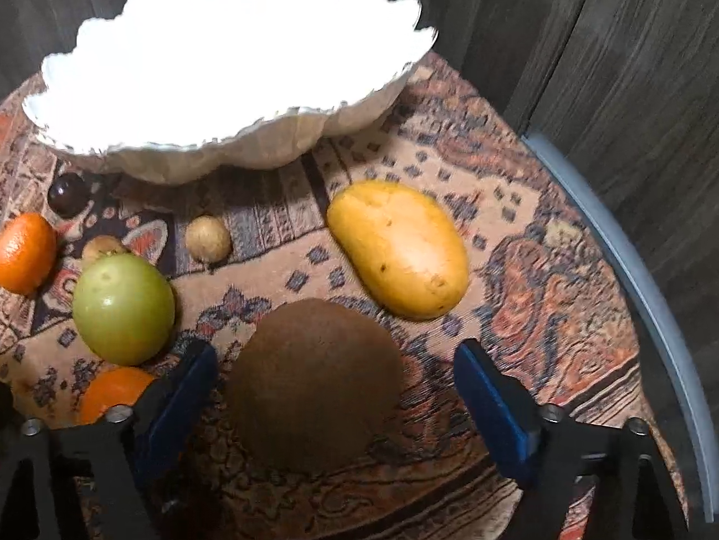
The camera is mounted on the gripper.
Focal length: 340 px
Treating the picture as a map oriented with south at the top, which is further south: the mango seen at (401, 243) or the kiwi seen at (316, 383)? the mango
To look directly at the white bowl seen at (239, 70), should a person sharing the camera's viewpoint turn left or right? left
